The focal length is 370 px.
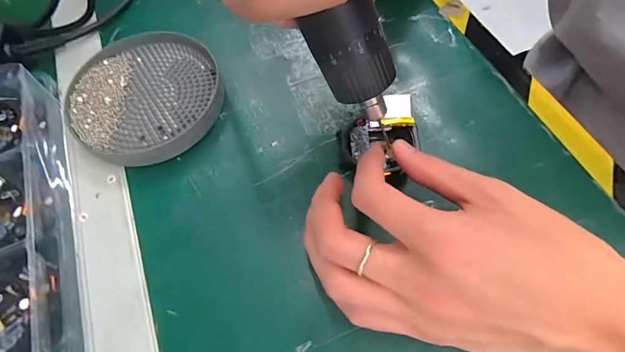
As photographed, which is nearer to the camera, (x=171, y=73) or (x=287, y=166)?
(x=287, y=166)

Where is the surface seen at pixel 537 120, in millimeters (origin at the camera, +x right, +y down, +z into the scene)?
(153, -38, 255)

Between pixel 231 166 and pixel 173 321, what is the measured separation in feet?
0.34

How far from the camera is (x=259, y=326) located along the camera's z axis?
208mm

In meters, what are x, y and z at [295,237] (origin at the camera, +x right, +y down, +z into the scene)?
(-0.011, 0.038, 0.230)

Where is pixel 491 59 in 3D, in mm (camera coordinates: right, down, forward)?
(137, -90, 284)

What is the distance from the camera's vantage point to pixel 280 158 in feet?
0.84

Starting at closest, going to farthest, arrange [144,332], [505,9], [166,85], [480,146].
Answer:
[144,332]
[480,146]
[166,85]
[505,9]

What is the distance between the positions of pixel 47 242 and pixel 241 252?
0.13 metres

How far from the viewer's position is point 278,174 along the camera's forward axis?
0.824 ft

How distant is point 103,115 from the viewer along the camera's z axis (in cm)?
26.6

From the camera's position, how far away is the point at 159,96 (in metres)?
0.28

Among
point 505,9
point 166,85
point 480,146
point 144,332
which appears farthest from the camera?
point 505,9

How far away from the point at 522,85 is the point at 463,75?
40mm

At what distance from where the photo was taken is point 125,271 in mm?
225

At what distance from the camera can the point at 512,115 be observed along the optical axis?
0.850 feet

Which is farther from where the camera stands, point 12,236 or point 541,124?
point 541,124

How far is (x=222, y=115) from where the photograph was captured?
276 mm

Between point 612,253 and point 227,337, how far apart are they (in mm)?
191

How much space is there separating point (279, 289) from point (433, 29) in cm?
23.6

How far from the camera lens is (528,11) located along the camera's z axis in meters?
1.31

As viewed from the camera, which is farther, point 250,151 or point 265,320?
point 250,151

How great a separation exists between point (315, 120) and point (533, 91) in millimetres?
158
